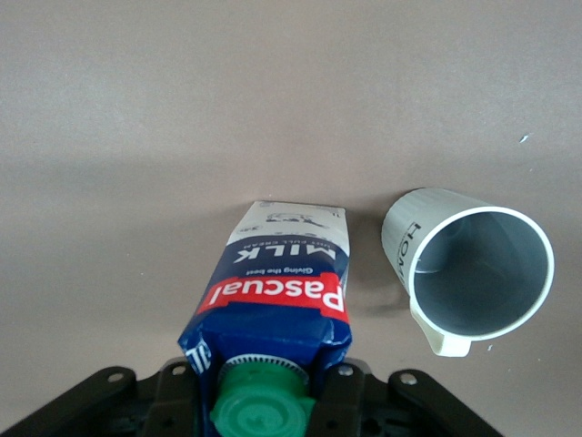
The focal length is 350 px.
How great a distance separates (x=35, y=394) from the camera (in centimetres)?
34.9

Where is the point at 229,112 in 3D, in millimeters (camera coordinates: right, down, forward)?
(-51, -86, 277)

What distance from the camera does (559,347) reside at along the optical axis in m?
0.311

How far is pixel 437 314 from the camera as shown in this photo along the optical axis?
225mm

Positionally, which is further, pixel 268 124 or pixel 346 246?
pixel 268 124

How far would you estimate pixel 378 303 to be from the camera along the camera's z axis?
308 millimetres

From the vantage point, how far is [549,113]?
266mm

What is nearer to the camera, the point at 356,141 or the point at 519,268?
the point at 519,268

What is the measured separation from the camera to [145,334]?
327mm

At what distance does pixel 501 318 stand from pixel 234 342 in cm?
17.8

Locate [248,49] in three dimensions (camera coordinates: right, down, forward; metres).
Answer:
(-0.034, -0.131, 0.265)

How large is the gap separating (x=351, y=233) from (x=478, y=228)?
9.7cm

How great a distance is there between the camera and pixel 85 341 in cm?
33.2

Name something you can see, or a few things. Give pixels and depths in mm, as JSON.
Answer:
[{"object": "cup", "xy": [474, 273], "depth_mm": 262}, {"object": "milk", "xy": [274, 290], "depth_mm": 132}]

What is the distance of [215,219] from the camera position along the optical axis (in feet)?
0.976

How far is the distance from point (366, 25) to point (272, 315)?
23.3 centimetres

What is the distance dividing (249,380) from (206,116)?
222 mm

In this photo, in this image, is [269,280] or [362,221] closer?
[269,280]
